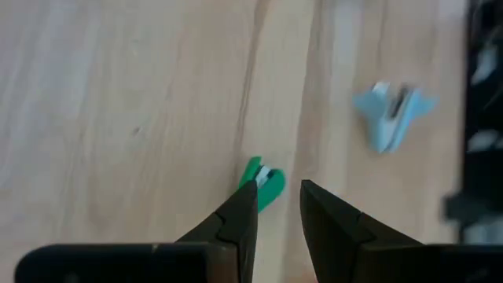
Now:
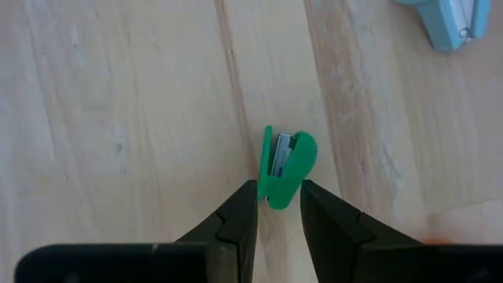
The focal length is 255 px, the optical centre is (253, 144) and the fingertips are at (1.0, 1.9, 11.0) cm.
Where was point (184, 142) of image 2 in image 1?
[189, 146]
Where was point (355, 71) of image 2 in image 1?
[320, 143]
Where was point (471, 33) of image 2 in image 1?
[390, 146]
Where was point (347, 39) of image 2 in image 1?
[322, 120]
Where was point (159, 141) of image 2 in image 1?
[171, 138]
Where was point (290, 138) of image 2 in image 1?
[269, 171]
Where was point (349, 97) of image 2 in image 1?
[313, 157]
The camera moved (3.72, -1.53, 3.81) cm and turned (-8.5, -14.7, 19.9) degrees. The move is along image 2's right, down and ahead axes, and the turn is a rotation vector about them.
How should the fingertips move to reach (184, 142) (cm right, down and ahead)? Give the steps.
In image 1: (189, 146)
Lens distortion: small
With the camera's turn undone = (189, 146) rotated by (8.5, 14.7, -19.9) degrees = (252, 119)
Disparity in x = 252 - 184 = 68 px
Pixels from centre = 252 - 253 = -1 px
Depth = (focal length · move right - pixels from centre · move ahead) / disparity = (255 · 3.72 - (-1) · 3.81) / 68 = (948.6 - (-3.81)) / 68 = 952.41 / 68 = 14.0 cm
Right of the camera = (x - centre x) · depth / focal length = (184 - 253) · 14.0 / 255 = -3.8 cm
Down from the camera = (y - centre y) · depth / focal length = (142 - 144) · 14.0 / 255 = -0.1 cm
From the fingertips = (right, down, depth) - fingertips = (-3.8, -0.1, 14.0) - (1.0, 1.9, 11.0) = (-4.8, -2.0, 3.0) cm
Between the fingers? no
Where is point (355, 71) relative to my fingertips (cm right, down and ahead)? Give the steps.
In image 1: (320, 143)
Lens distortion: small
With the camera's turn undone = (320, 143) rotated by (8.5, 14.7, -19.9) degrees = (386, 65)
Disparity in x = 386 - 355 = 31 px
Pixels from centre = 386 - 253 = 133 px
Depth = (focal length · move right - pixels from centre · move ahead) / disparity = (255 · 3.72 - 133 · 3.81) / 31 = (948.6 - 506.73) / 31 = 441.87 / 31 = 14.3 cm
Right of the camera = (x - centre x) · depth / focal length = (355 - 253) · 14.3 / 255 = 5.7 cm
Down from the camera = (y - centre y) · depth / focal length = (71 - 144) · 14.3 / 255 = -4.1 cm
From the fingertips = (right, down, depth) - fingertips = (5.7, -4.1, 14.3) - (1.0, 1.9, 11.0) = (4.7, -6.0, 3.3) cm
Between the fingers? no
